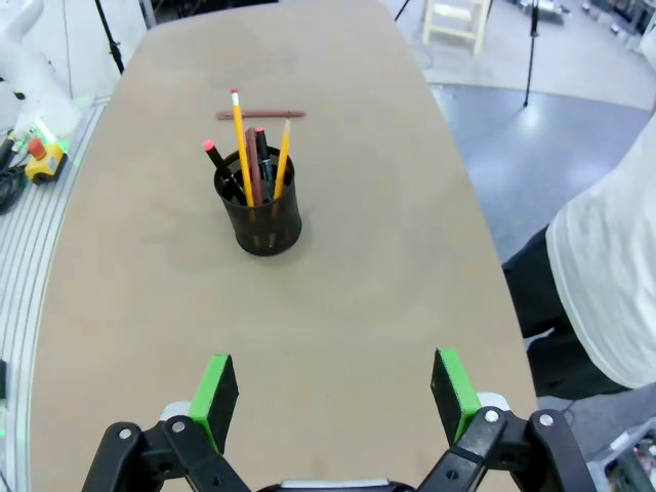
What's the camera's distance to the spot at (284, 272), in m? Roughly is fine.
0.42 m
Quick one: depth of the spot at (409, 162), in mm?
502 mm
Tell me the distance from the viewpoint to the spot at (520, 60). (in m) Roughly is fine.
2.28 m
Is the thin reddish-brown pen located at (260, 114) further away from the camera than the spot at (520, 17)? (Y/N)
N
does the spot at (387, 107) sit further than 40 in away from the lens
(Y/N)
N
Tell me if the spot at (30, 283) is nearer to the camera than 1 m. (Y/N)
Y
